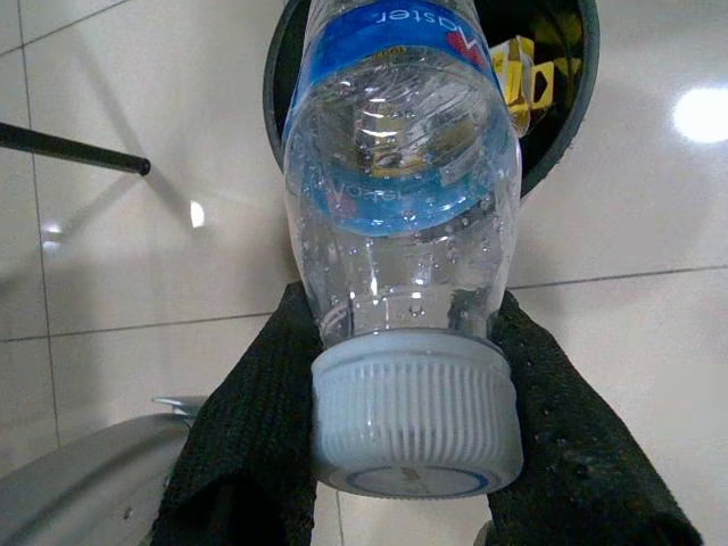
Prompt: Tell me how much more distant the spot at pixel x=626, y=261 is than the spot at pixel x=321, y=308. In centimeters, please.
Response: Looks like 43.3 cm.

Prompt: What depth does the camera see the spot at pixel x=701, y=81 at, in centimeters?
Response: Close to 48.6 cm.

Prompt: Camera distance of the spot at pixel x=422, y=65, in centimeters?
Response: Approximately 9.0 cm.

Prompt: Is the spot at pixel x=59, y=79 less than 45 cm away from where the picture was taken?
Response: Nope.

Prompt: What's the extra depth of the spot at pixel x=622, y=364 beyond the spot at pixel x=421, y=253, in centimeters?
Response: About 43.8 cm.

Prompt: Estimate the real-world distance between the spot at pixel x=422, y=65 and the spot at pixel x=59, y=79. In centimeters, please.
Response: Around 98.0 cm, point to point.

